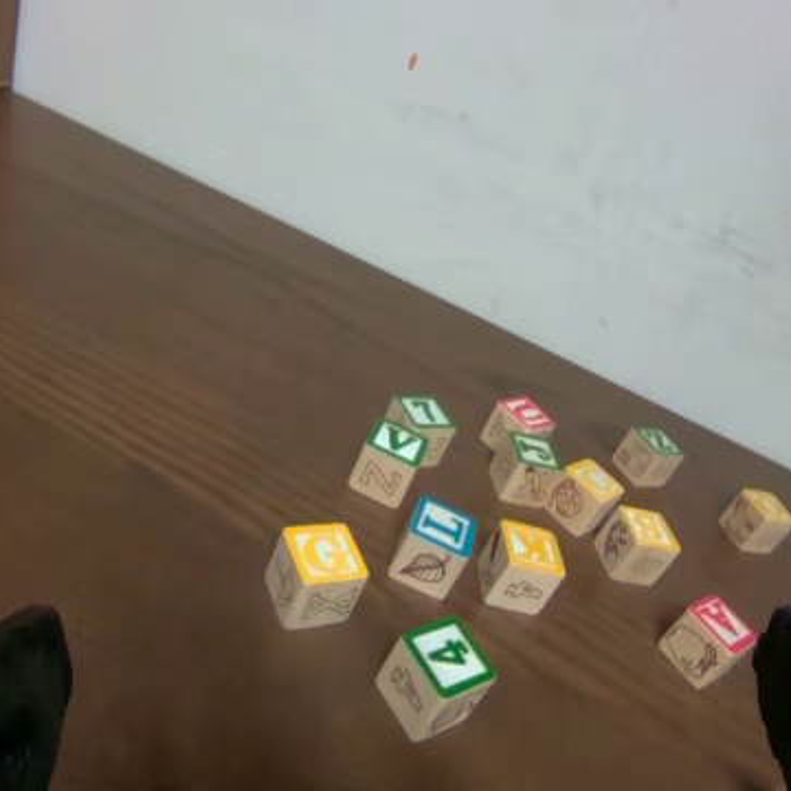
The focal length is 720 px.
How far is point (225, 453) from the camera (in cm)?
36.5
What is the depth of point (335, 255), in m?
0.62
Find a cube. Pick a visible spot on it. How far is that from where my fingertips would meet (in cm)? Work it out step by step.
Where the fingertips would meet: at (399, 648), depth ≈ 9.5 cm
Cube: at (438, 671), depth ≈ 26.6 cm
Forward = object depth - fingertip depth = 26.6 - 9.5 = 17.1 cm
Right of the fingertips ≈ 1.3 cm
Down from the fingertips ≈ 6.9 cm
Distance = √(forward² + right² + down²) = √(17.1² + 1.3² + 6.9²) = 18.5 cm
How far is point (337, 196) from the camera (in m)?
0.62
